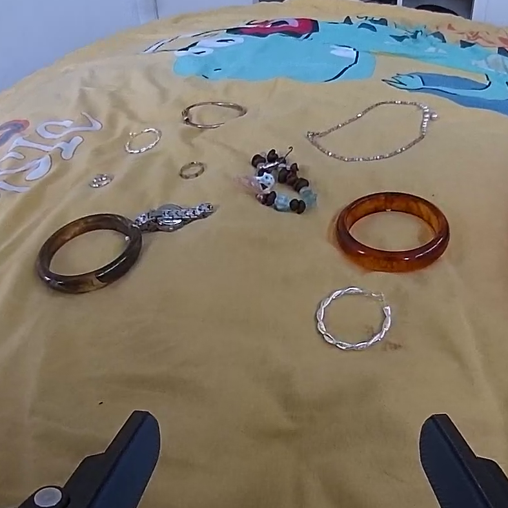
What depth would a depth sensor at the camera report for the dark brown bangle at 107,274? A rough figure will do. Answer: The estimated depth of the dark brown bangle at 107,274 from the camera is 23 centimetres.
